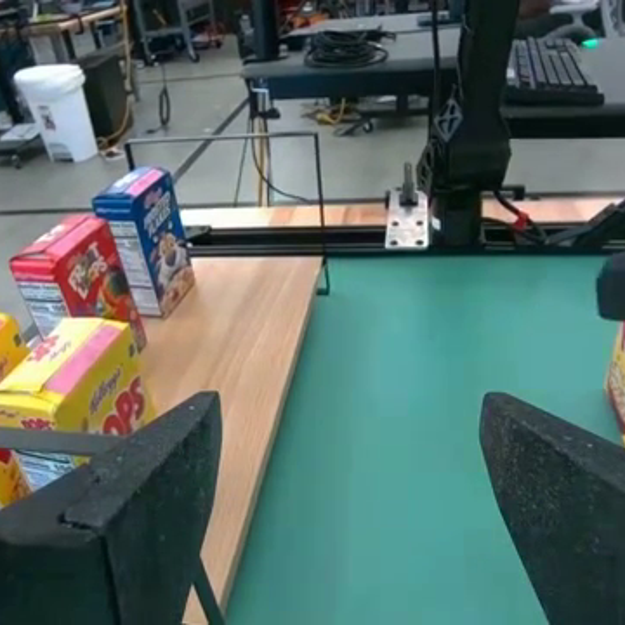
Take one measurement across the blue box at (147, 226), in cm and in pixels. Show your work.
Real size ≈ 12.8 cm
Edges: (125, 175), (180, 301)
Apparent size = √((180 − 125)² + (301 − 175)²) = 137 px
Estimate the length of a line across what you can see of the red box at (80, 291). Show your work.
Real size ≈ 7.9 cm
Edges: (30, 309), (125, 276)
Apparent size = √((125 − 30)² + (309 − 276)²) = 101 px
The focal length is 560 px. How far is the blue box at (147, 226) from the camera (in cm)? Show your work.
Depth = focal length × real size / apparent size = 560 × 12.8 / 137 = 52.3 cm
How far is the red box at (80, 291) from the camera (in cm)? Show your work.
Depth = focal length × real size / apparent size = 560 × 7.9 / 101 = 43.8 cm
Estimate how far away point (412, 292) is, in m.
0.604
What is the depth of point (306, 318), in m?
0.524
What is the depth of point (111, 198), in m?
0.479
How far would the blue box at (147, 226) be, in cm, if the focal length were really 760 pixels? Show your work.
Depth = focal length × real size / apparent size = 760 × 12.8 / 137 = 71.0 cm
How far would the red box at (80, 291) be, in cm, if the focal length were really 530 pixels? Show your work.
Depth = focal length × real size / apparent size = 530 × 7.9 / 101 = 41.5 cm
